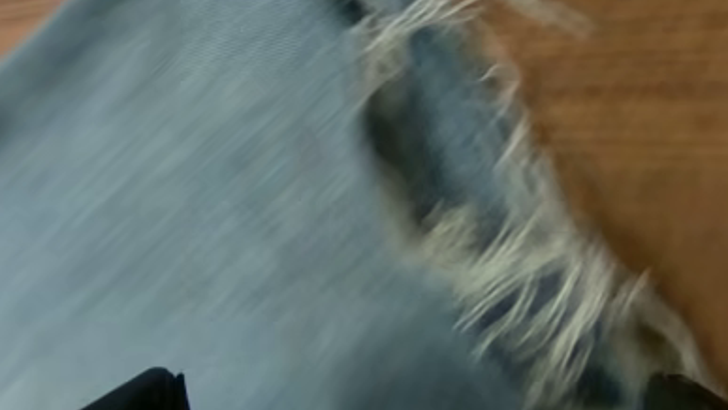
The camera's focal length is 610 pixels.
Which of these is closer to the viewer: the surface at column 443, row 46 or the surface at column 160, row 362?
Should be the surface at column 443, row 46.

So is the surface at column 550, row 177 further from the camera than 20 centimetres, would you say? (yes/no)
no

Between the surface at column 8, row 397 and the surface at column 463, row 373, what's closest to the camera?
The surface at column 463, row 373 is the nearer one.

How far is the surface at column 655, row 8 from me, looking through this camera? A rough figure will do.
Depth: 10 centimetres.

